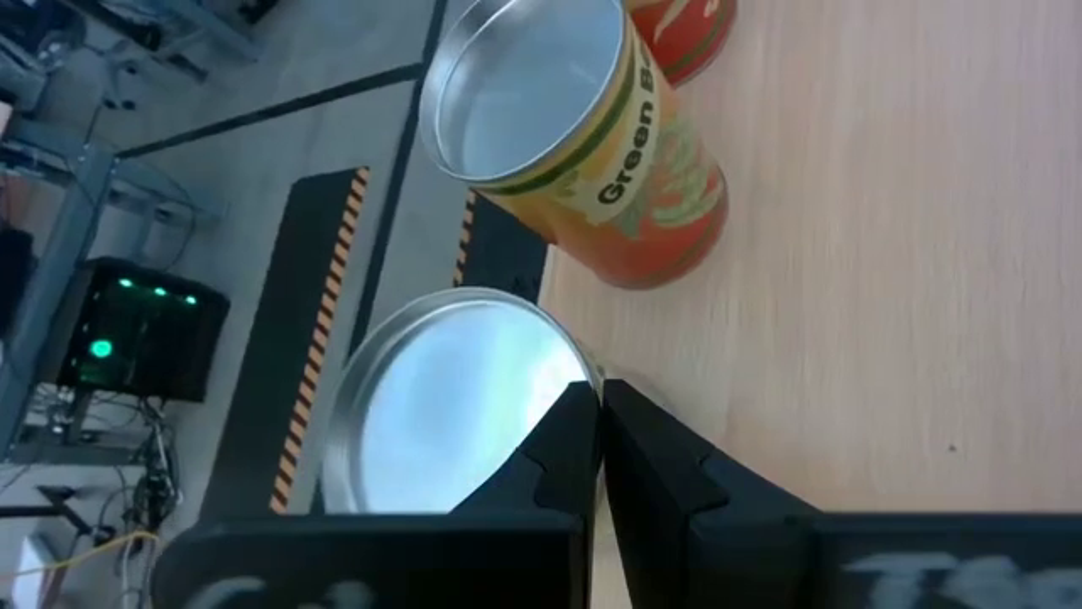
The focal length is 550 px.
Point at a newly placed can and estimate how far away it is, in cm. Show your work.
Location: (558, 124)
Endpoints: (523, 222), (645, 45)
Span in pixels = √((645 - 523)² + (222 - 45)²) = 215 px
Physical span ≈ 5.9 cm
Depth = focal length × physical span / span in pixels = 550 × 5.9 / 215 = 15.1 cm
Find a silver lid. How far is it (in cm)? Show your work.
Location: (460, 371)
Endpoints: (325, 495), (539, 311)
Span in pixels = √((539 - 325)² + (495 - 311)²) = 282 px
Physical span ≈ 6.4 cm
Depth = focal length × physical span / span in pixels = 550 × 6.4 / 282 = 12.5 cm
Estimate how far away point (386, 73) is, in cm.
210.6
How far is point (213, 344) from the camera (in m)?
2.287
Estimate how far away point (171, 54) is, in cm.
304.2
